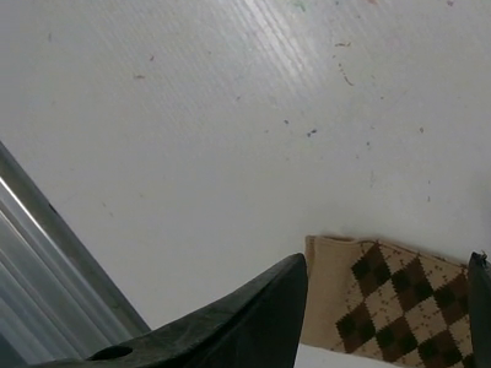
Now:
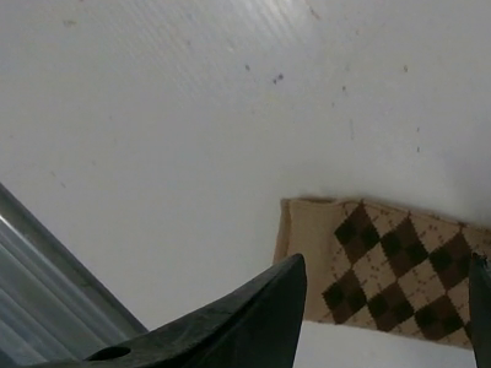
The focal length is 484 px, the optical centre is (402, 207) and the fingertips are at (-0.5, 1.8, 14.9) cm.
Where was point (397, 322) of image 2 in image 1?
[401, 353]
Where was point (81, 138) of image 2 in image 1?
[134, 173]
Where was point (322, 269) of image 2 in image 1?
[337, 300]
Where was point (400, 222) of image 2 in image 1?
[410, 261]
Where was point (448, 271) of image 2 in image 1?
[451, 308]
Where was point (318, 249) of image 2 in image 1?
[335, 282]
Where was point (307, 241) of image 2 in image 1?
[326, 274]
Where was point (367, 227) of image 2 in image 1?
[380, 265]
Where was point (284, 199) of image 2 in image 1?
[309, 236]
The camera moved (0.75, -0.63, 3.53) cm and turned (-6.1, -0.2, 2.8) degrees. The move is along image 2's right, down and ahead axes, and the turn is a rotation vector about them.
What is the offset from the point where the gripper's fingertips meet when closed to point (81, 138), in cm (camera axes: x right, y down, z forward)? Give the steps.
Match in image 1: (134, 173)
Lens distortion: small
Without the rotation = (134, 173) rotated by (6.1, 0.2, -2.8) degrees = (130, 134)
Parallax in x = 130 - 81 = 49 px
Pixels from centre = 130 - 402 = -272 px
Depth = (focal length * move right - pixels from centre * move ahead) / parallax = (484 * 0.75 - (-272) * 3.53) / 49 = (363 - (-960.16)) / 49 = 1323.16 / 49 = 27.0 cm
Right of the camera: about -18.2 cm
Down from the camera: about -3.9 cm
Offset = (right, down, depth) - fingertips = (-18.2, -3.9, 27.0) - (-0.5, 1.8, 14.9) = (-17.7, -5.7, 12.1) cm
Between the fingers? no
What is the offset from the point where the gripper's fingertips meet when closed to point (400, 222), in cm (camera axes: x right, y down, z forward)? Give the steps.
Match in image 1: (410, 261)
Lens distortion: small
Without the rotation = (410, 261) rotated by (6.1, 0.2, -2.8) degrees = (413, 209)
Parallax in x = 413 - 400 = 13 px
Pixels from centre = 413 - 402 = 11 px
Depth = (focal length * move right - pixels from centre * move ahead) / parallax = (484 * 0.75 - 11 * 3.53) / 13 = (363 - 38.83) / 13 = 324.17 / 13 = 24.9 cm
Right of the camera = (x - centre x) * depth / focal length = (400 - 402) * 24.9 / 484 = -0.1 cm
Down from the camera = (y - centre y) * depth / focal length = (222 - 207) * 24.9 / 484 = 0.8 cm
Offset = (right, down, depth) - fingertips = (-0.1, 0.8, 24.9) - (-0.5, 1.8, 14.9) = (0.4, -1.0, 10.0) cm
Between the fingers? no
